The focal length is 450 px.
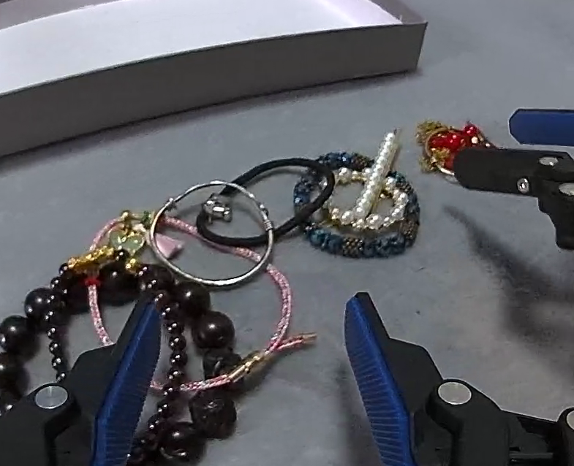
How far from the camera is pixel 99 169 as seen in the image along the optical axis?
0.642ft

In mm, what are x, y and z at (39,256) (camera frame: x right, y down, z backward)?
(-99, 11, -161)

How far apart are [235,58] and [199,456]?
0.594ft

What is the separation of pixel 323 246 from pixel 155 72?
0.373 ft

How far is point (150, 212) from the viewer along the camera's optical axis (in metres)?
0.183

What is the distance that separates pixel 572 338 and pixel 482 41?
0.278 meters

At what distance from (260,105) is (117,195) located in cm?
9.5

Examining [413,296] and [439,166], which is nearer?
[413,296]

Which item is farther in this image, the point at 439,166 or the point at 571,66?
the point at 571,66

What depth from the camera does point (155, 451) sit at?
0.118 meters

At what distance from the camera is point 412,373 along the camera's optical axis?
8.7 centimetres

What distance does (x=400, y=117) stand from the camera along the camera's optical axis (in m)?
0.246

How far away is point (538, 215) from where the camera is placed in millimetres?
204

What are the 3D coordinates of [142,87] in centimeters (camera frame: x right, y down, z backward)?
(-6.9, -7.0, -20.1)

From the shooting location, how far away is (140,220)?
0.569ft

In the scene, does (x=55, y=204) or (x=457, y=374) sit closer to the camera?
(x=457, y=374)

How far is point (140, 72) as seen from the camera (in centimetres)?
19.4

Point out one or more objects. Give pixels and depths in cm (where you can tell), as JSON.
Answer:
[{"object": "pearl clip", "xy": [374, 182], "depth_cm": 19.6}, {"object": "black hair tie", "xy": [254, 204]}, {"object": "blue beaded bracelet", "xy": [360, 245]}, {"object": "silver bangle", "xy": [210, 242]}, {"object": "pink cord", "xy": [261, 277]}, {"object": "grey box", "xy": [180, 79], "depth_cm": 20.8}]
